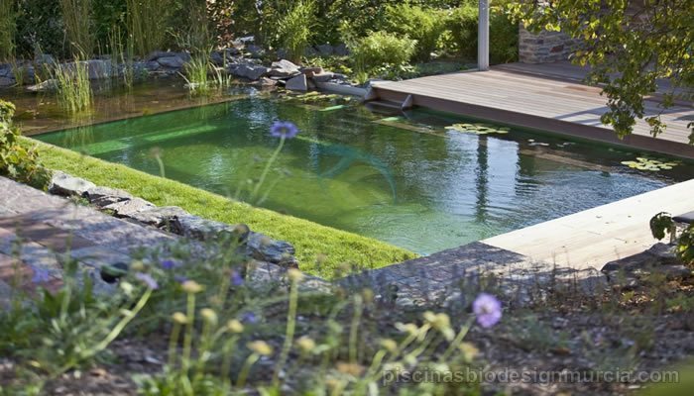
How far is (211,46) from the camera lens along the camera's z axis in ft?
41.2

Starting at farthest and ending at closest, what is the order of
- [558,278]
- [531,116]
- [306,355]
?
[531,116] → [558,278] → [306,355]

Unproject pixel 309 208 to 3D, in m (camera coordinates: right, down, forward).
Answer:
(-0.28, 0.08, 7.25)

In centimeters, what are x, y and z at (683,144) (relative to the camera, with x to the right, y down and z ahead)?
(286, -46, 807)

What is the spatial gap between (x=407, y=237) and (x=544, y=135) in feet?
10.5

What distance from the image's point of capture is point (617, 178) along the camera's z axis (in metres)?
7.84

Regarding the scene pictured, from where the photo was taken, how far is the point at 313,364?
267 cm

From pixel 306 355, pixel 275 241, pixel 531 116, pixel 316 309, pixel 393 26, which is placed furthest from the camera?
pixel 393 26

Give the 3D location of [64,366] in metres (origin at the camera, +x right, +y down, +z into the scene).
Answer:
(-0.74, 0.44, 2.49)

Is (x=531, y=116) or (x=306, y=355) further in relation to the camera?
(x=531, y=116)

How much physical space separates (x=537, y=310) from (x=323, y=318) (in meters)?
0.99

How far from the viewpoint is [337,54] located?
43.9 ft

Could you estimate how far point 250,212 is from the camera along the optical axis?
6.64 meters

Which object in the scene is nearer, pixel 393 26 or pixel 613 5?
pixel 613 5

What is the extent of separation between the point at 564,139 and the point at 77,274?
6.30 meters

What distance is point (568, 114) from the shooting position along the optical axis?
30.5 feet

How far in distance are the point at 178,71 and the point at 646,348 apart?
10.6 metres

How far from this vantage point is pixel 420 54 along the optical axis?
42.0ft

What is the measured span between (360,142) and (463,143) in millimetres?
1017

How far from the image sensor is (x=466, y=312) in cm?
334

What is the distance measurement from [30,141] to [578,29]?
4.30 meters

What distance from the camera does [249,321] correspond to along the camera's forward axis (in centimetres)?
268
